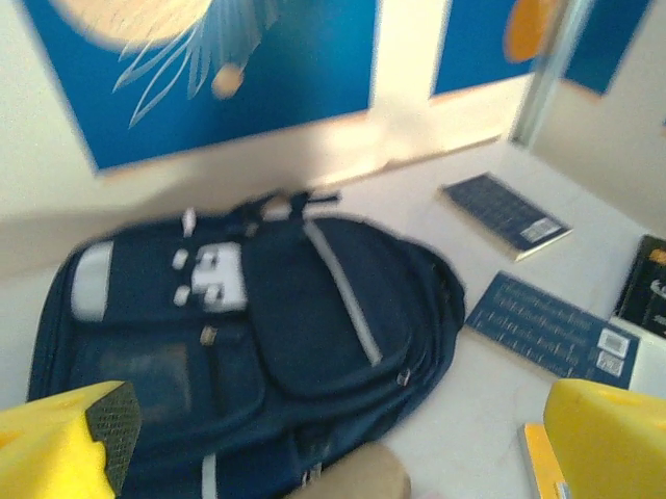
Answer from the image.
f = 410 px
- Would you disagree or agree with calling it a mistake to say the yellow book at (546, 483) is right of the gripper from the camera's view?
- disagree
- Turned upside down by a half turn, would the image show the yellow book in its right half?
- no
